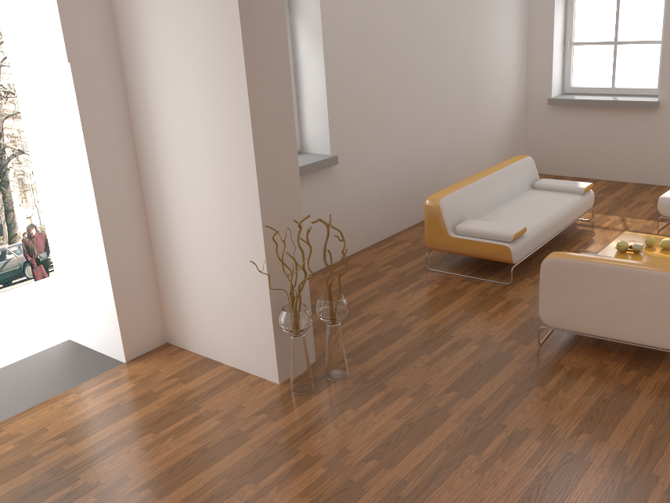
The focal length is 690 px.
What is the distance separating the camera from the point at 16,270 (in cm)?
634

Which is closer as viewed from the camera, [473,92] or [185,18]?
[185,18]

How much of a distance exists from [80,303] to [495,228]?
3.25 metres

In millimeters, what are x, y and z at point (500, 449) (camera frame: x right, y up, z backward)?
(858, -1024, -3565)

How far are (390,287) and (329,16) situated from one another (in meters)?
2.34

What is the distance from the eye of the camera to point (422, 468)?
3469 mm

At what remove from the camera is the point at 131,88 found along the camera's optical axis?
14.6 feet

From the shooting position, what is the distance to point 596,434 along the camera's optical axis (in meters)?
3.62

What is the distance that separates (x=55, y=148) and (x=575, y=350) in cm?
364

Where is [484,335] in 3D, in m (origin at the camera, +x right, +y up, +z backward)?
(1.04, -0.59, -4.80)

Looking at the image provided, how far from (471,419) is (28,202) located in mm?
4511

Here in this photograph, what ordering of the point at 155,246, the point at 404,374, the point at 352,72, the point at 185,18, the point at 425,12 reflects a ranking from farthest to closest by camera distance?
1. the point at 425,12
2. the point at 352,72
3. the point at 155,246
4. the point at 404,374
5. the point at 185,18

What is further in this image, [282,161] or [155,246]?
[155,246]

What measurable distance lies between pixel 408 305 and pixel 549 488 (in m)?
2.28

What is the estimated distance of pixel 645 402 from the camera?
12.7 feet

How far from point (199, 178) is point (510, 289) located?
8.80 feet

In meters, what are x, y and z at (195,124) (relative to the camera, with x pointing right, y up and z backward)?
(-0.83, 0.75, -4.15)

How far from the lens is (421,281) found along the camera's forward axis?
584cm

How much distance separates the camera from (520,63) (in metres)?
8.73

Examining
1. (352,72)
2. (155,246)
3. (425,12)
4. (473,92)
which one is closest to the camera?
(155,246)

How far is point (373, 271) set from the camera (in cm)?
614

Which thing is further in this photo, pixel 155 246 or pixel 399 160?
pixel 399 160

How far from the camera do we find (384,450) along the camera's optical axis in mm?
3636
